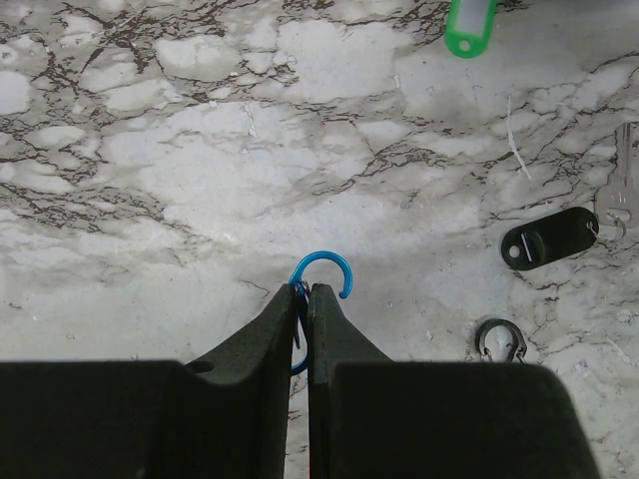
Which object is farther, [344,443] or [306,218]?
[306,218]

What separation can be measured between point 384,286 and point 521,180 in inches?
3.38

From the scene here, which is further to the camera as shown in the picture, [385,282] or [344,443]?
[385,282]

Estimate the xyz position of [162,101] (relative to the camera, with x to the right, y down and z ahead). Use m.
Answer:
(-0.077, -0.068, 0.185)

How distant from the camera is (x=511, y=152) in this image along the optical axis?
0.19 meters

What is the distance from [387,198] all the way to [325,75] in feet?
0.22

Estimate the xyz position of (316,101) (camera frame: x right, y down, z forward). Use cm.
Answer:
(-0.3, -6.9, 18.8)

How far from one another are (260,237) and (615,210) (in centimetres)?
17.6

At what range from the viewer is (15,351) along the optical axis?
0.584 ft

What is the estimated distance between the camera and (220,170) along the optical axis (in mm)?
185

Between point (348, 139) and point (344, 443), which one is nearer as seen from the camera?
point (344, 443)

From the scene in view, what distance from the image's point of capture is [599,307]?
191mm

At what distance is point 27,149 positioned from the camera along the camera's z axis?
0.595 feet

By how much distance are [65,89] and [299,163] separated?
4.57 inches

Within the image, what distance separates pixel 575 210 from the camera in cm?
18.9

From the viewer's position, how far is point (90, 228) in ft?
0.59

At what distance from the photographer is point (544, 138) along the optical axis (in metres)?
0.19
